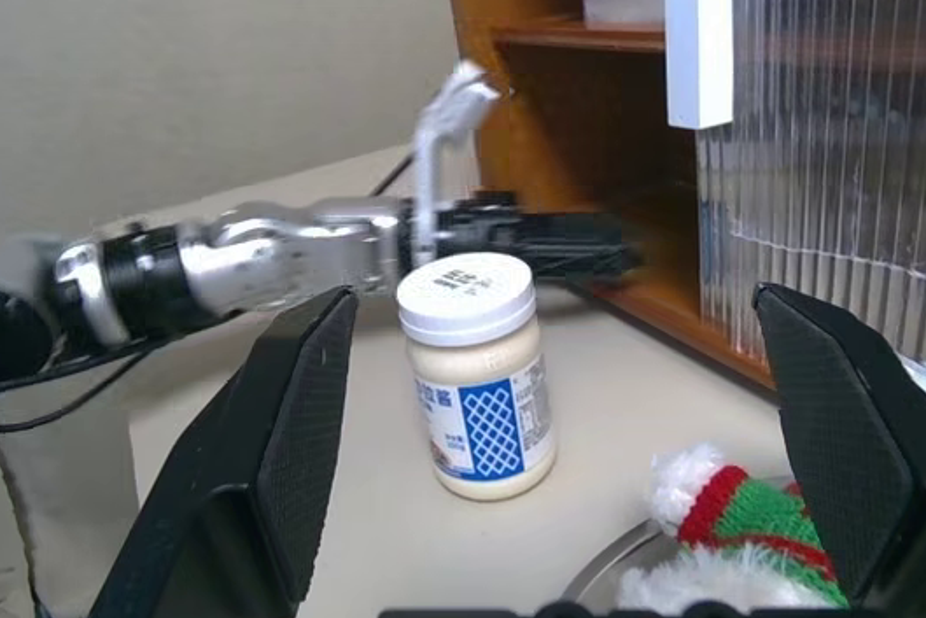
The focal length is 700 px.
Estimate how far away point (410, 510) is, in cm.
30.5
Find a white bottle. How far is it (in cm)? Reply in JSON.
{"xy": [468, 305], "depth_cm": 27.1}
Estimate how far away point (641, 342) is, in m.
0.39
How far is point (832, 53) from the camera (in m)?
0.24
